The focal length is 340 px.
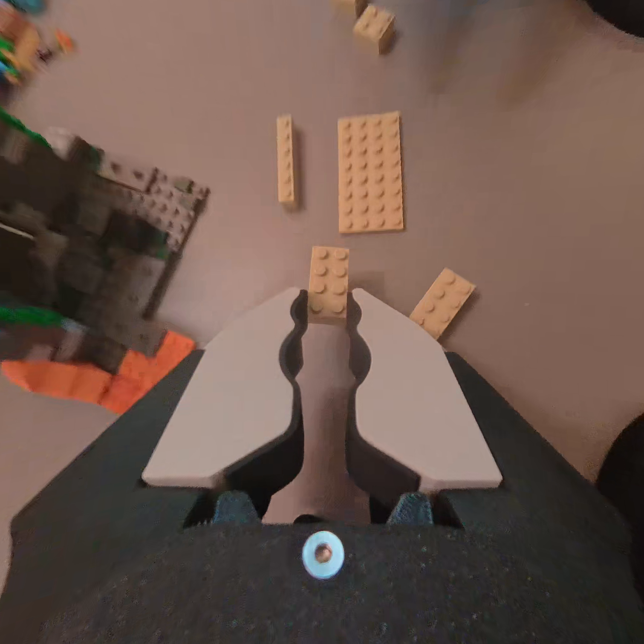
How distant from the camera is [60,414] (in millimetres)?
189

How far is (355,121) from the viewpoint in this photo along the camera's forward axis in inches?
7.15

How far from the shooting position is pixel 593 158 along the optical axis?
0.161 meters

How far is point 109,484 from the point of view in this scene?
6.2 cm

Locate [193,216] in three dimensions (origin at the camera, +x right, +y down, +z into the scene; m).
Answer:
(-0.071, -0.059, 0.191)

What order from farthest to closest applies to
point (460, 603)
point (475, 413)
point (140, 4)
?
point (140, 4), point (475, 413), point (460, 603)

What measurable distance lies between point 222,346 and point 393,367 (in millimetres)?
47

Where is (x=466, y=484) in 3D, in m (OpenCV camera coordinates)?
(0.027, 0.030, 0.063)

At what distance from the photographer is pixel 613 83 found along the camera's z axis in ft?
0.537

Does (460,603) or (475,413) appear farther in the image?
(475,413)

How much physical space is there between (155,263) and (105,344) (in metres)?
0.050

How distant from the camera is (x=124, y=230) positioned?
0.177 meters

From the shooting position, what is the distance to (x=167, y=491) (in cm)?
6.2

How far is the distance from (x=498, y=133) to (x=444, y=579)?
0.194 meters

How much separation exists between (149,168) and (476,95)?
181 mm

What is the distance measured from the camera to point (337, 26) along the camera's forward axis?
19.5 cm

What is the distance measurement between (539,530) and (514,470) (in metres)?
0.011

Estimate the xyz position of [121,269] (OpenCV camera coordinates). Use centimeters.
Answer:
(-11.0, -2.9, 19.0)

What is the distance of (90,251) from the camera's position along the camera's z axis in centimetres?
19.6

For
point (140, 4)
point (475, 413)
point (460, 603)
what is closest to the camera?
point (460, 603)

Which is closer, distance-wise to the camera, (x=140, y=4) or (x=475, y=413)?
(x=475, y=413)

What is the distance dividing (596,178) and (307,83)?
158mm
